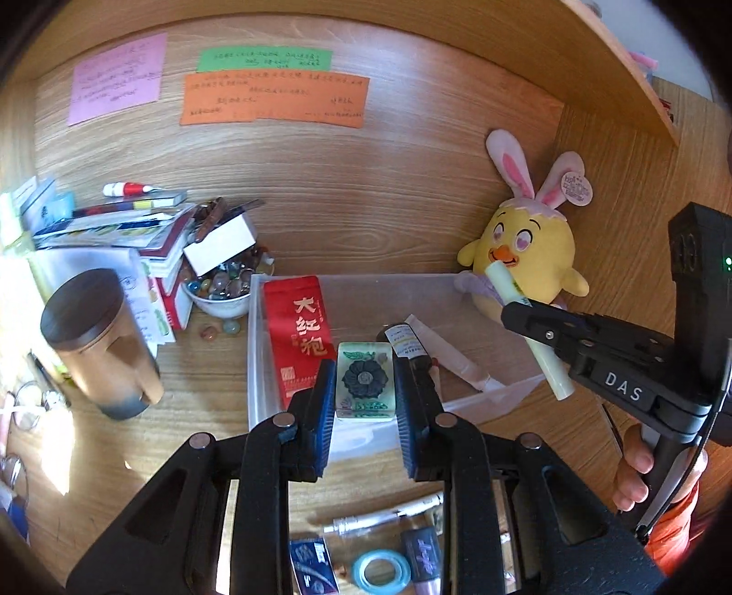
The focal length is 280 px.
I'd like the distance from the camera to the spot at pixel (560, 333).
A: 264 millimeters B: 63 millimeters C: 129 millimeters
C
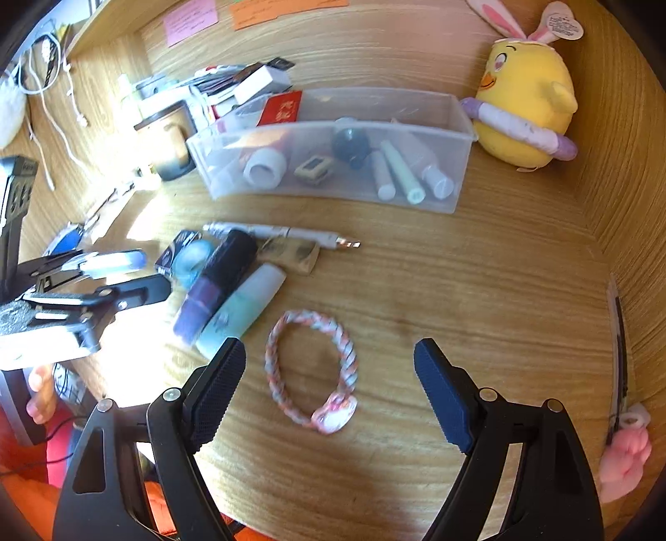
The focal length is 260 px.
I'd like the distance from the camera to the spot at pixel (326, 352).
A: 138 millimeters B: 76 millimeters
A
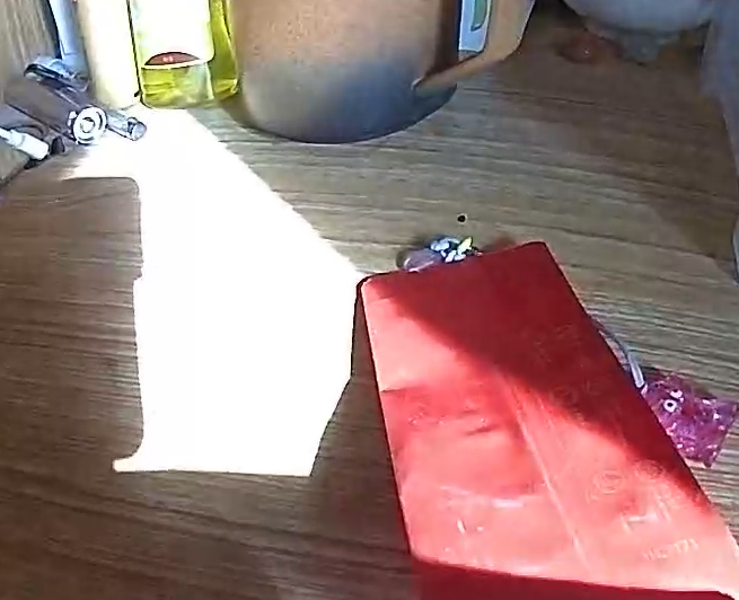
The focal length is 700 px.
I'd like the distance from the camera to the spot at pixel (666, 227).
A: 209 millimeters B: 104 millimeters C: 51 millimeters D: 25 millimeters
A
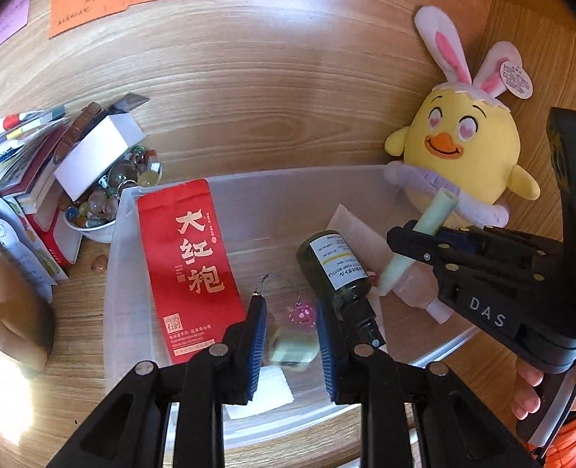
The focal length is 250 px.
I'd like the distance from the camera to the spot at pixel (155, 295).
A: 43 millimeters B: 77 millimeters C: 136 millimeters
C
